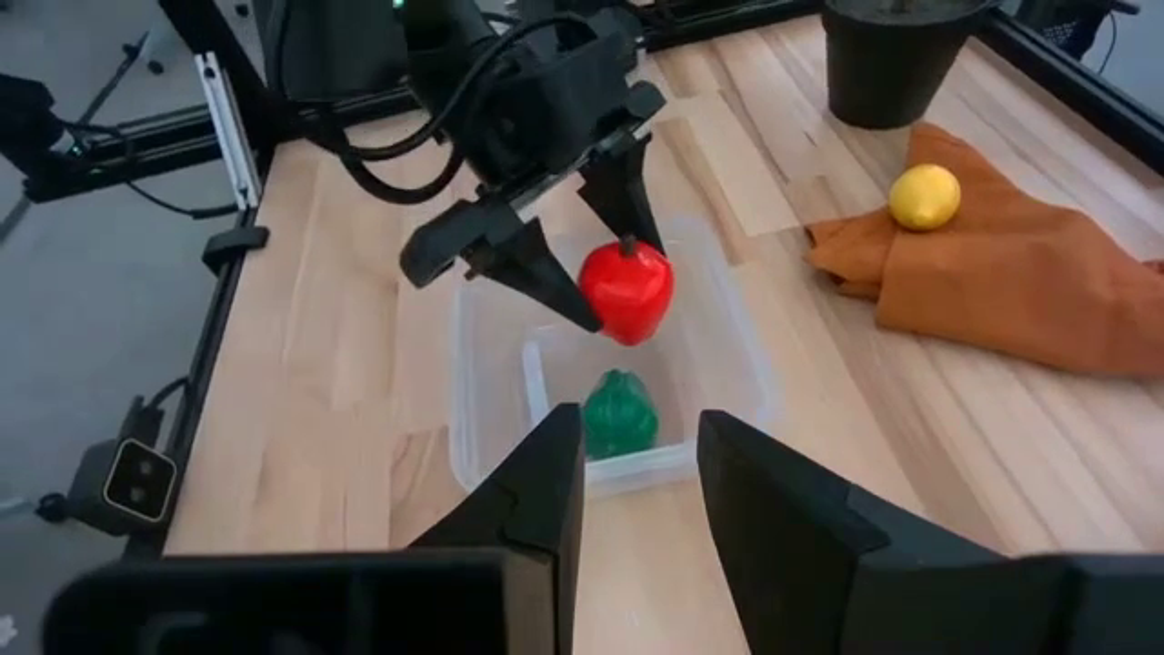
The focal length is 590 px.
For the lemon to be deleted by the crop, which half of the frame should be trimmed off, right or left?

Right

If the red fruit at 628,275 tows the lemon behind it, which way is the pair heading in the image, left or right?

Left

